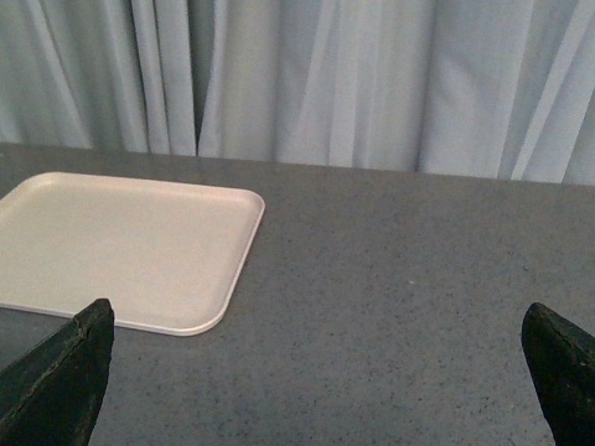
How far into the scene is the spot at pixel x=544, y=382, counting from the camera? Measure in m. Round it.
0.09 m.

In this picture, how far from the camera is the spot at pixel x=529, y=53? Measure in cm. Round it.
52 cm.

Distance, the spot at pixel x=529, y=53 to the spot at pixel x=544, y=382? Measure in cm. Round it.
51 cm.

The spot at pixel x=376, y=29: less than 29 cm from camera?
No.

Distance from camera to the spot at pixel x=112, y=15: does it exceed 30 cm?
Yes.

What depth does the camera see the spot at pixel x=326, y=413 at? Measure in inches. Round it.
14 in.

